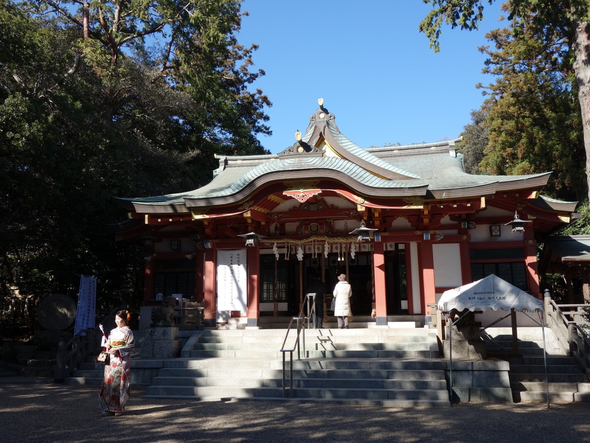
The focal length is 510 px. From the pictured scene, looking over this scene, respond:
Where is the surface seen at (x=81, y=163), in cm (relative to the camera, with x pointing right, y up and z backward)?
(-593, 162, -1423)

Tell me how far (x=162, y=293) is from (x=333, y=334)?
6524mm

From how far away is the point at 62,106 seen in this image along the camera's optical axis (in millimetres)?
14102

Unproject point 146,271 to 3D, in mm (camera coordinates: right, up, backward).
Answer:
(-4548, -1530, -15673)

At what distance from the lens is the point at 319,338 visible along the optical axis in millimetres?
10956

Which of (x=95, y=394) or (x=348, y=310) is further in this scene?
(x=348, y=310)

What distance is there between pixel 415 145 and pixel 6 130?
11912 mm

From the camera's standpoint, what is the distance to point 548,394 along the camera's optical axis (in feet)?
28.7

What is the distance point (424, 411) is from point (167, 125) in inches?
771

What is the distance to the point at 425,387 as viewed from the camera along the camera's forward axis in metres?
8.53

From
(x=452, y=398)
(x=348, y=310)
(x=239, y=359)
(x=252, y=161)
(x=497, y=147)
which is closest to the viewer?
(x=452, y=398)

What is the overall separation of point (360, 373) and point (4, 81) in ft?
36.9

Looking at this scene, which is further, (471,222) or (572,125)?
(572,125)

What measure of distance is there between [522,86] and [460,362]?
16400 mm

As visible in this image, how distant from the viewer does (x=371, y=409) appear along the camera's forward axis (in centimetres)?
784

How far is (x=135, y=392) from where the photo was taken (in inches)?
373

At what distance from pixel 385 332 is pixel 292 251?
4743 millimetres

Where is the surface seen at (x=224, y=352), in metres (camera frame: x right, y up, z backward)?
(-1.49, -2.78, -10.91)

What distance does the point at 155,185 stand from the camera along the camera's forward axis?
763 inches

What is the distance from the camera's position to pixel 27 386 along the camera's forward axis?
10.3 meters

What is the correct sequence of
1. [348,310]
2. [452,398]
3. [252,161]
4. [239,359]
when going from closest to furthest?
[452,398] → [239,359] → [348,310] → [252,161]

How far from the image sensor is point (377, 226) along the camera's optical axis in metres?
13.3

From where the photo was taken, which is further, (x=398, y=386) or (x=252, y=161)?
(x=252, y=161)
